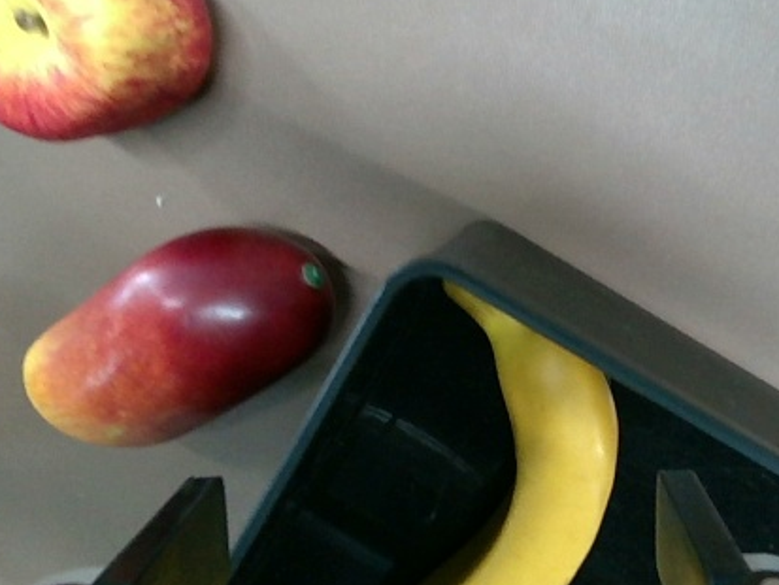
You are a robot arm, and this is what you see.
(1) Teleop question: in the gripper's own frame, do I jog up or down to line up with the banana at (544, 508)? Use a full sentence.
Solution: In the gripper's frame, the vertical direction toward the banana at (544, 508) is down.
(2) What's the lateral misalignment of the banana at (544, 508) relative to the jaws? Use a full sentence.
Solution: The arm's lateral step to align the jaws with the banana at (544, 508) is 28 mm right.
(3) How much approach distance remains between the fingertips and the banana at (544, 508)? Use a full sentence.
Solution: The gripper's remaining advance to be level with the banana at (544, 508) is 83 mm.
